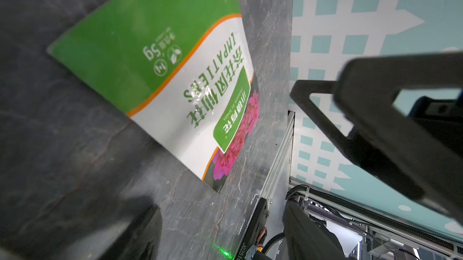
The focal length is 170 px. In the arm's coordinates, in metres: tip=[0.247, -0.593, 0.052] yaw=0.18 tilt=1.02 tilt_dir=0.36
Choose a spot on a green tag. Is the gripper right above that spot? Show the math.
Green tag: pixel (227, 126)
Spot straight below the gripper: (178, 192)
Offset right in the image ≈ 0.053 m
Offset up in the image ≈ 0.028 m
Image right, in the arm's axes = (cos(yaw), sin(yaw)) = (cos(0.18), sin(0.18)) = (0.984, 0.179)
Image up, in the arm's axes = (-sin(yaw), cos(yaw)) = (-0.179, 0.984)
Move = offset right · image right + offset up · image up = 0.053 · (0.984, 0.179) + 0.028 · (-0.179, 0.984) = (0.047, 0.037) m
Target = tip + move = (0.247, -0.593) + (0.047, 0.037) = (0.294, -0.556) m
Distance to move = √(0.047² + 0.037²) = 0.060 m
Lined up (within 0.02 m)? 0.060 ≥ 0.02, so no
